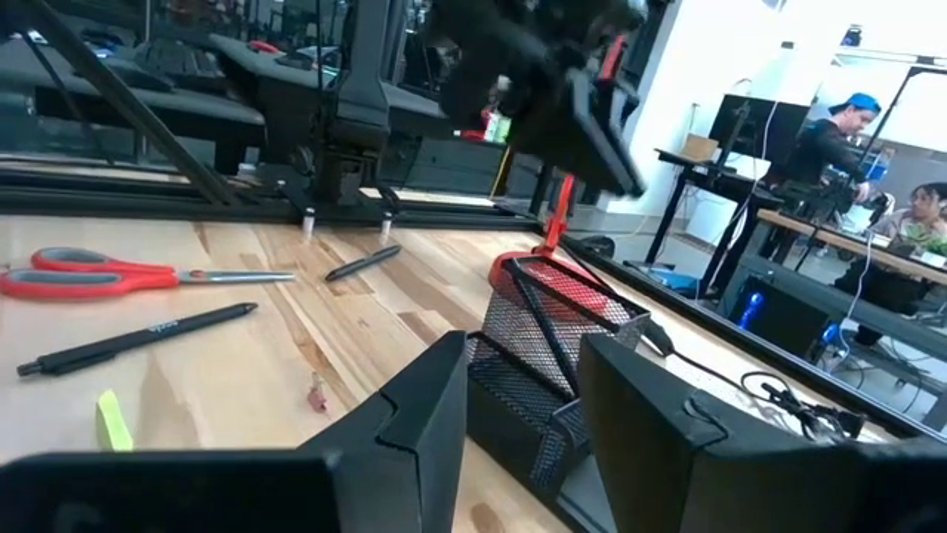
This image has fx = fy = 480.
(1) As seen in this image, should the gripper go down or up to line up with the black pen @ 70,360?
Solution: down
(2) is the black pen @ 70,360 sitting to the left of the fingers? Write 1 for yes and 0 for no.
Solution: 1
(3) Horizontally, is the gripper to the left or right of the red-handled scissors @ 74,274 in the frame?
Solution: right
